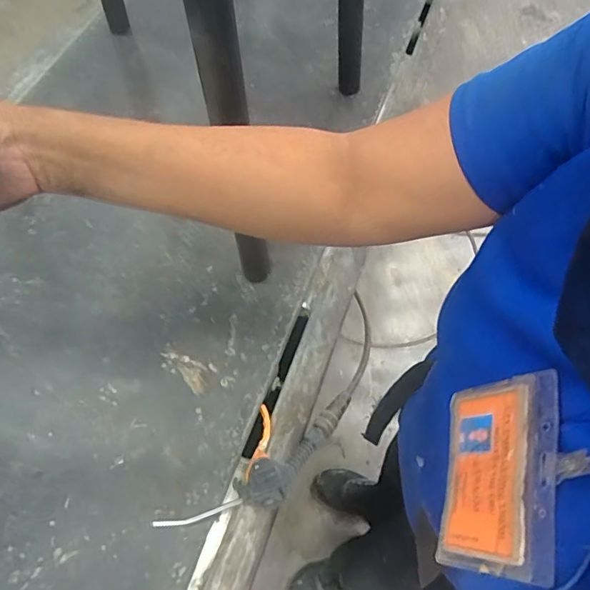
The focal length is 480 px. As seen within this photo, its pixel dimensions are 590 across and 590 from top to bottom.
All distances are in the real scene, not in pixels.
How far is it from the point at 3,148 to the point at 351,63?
2.167ft

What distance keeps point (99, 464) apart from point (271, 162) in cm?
45.2

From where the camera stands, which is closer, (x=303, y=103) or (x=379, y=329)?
(x=303, y=103)

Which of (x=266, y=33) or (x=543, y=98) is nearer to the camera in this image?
(x=543, y=98)

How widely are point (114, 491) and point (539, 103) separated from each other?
0.570 meters

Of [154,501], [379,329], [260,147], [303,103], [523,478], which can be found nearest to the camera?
[523,478]

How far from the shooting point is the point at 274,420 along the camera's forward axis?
24.12 inches

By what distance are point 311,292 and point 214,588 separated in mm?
383

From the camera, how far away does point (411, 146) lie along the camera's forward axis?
300 mm

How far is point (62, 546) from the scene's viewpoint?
544 millimetres

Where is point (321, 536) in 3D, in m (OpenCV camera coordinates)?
(0.068, 0.616, 1.238)

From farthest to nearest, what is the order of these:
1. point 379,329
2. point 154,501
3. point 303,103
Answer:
point 379,329 > point 303,103 > point 154,501

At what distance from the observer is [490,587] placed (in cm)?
24.7

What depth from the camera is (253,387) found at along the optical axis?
24.83 inches

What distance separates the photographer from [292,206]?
1.063ft

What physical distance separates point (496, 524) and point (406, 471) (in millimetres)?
213

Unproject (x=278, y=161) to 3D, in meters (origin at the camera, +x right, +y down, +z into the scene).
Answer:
(-0.011, -0.087, 0.313)

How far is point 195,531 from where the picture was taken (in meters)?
0.546

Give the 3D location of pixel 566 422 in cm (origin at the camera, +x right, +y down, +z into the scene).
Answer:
(13.5, 6.3, 24.0)

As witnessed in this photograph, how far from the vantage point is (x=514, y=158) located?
26.4cm

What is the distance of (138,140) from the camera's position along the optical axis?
0.978 ft

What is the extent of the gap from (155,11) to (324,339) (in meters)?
0.774

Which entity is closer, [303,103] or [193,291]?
[193,291]
